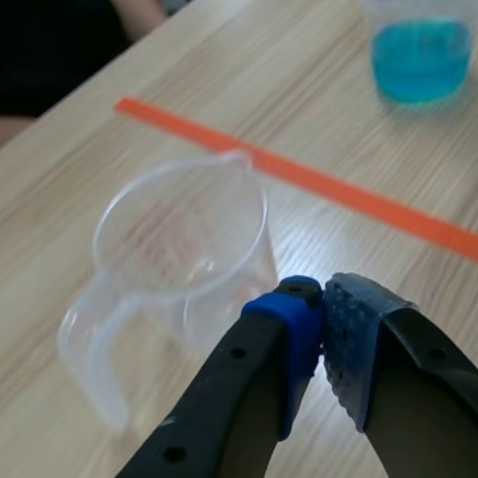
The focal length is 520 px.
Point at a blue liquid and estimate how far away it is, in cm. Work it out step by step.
Location: (419, 58)
Edges: (373, 64), (469, 57)
Span in the image = √((469 − 373)² + (64 − 57)²) = 96 px
True span ≈ 7.2 cm
Distance = focal length × true span / span in the image = 520 × 7.2 / 96 = 39.0 cm
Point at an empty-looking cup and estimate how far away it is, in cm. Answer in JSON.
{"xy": [182, 246], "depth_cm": 35.4}
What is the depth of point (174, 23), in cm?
56.4
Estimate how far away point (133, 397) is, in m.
0.310
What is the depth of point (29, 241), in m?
0.406
